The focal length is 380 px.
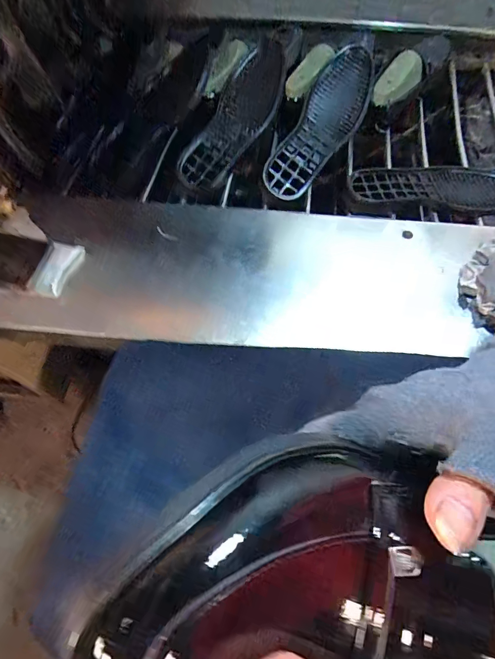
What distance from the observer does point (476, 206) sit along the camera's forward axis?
1.859 ft

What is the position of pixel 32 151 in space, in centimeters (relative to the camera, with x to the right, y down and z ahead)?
(-31.4, -26.1, 55.2)

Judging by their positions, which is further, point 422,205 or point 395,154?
point 395,154

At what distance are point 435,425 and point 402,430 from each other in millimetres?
17

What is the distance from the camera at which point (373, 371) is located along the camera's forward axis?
430mm

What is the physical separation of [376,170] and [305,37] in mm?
398

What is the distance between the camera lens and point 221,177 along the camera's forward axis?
1.951ft

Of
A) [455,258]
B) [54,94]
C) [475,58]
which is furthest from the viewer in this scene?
[475,58]

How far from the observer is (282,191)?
58.0 cm

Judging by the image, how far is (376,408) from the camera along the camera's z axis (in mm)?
220

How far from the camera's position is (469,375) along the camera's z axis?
8.56 inches

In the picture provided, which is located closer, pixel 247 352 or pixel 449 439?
pixel 449 439

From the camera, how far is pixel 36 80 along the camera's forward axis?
0.538 meters

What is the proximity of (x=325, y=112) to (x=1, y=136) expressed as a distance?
1.596 ft

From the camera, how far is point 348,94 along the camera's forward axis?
598 millimetres

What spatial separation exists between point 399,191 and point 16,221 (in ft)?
1.831

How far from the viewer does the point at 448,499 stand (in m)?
0.160

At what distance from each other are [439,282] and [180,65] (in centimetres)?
53.4

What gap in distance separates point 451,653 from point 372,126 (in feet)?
2.267

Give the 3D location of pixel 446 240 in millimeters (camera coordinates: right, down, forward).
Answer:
(270, -120, 512)

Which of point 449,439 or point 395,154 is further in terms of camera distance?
point 395,154

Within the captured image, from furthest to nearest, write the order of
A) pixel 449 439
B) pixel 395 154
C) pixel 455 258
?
pixel 395 154
pixel 455 258
pixel 449 439

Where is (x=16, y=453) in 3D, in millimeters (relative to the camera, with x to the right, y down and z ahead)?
(-668, 358, 1093)
